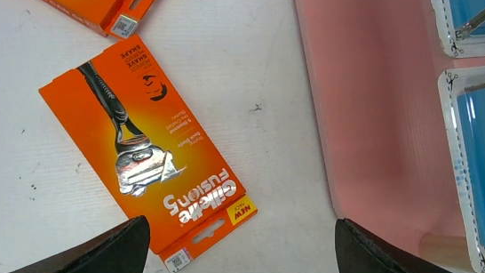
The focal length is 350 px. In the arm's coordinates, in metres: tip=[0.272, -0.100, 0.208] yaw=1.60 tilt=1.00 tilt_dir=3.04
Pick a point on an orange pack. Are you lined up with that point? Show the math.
Orange pack: at (117, 104)
Going straight down, the gripper lands at: (212, 221)
Error right in the image ≈ -0.088 m
Error up in the image ≈ 0.102 m
Image right, in the arm's axes = (cos(yaw), sin(yaw)) = (cos(1.60), sin(1.60)) = (-0.029, 1.000)
Image up, in the arm's axes = (-sin(yaw), cos(yaw)) = (-1.000, -0.029)
Move = error right × image right + error up × image up = -0.088 × (-0.029, 1.000) + 0.102 × (-1.000, -0.029) = (-0.099, -0.091) m
Target = tip + move = (0.272, -0.100) + (-0.099, -0.091) = (0.173, -0.191) m
Length of the move = √((-0.099)² + (-0.091)²) = 0.134 m
Lined up (within 0.02 m)? 0.134 ≥ 0.02, so no
